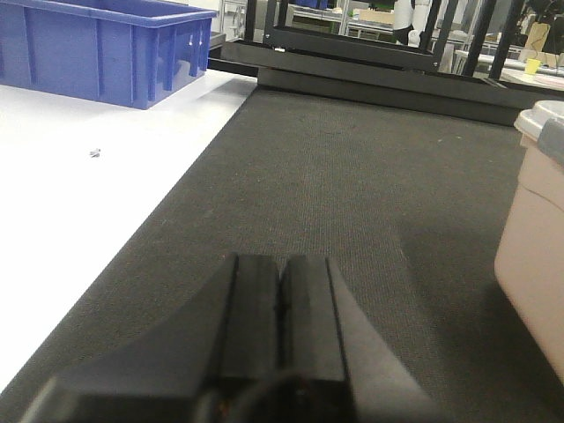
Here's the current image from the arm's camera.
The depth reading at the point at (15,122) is 640 mm.
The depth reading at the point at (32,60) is 755 mm.
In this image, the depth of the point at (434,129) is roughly 884 mm.
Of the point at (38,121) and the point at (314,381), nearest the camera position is the point at (314,381).
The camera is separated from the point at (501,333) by 314 mm.
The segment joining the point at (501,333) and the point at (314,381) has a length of 301 mm.
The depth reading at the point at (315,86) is 1009 mm.
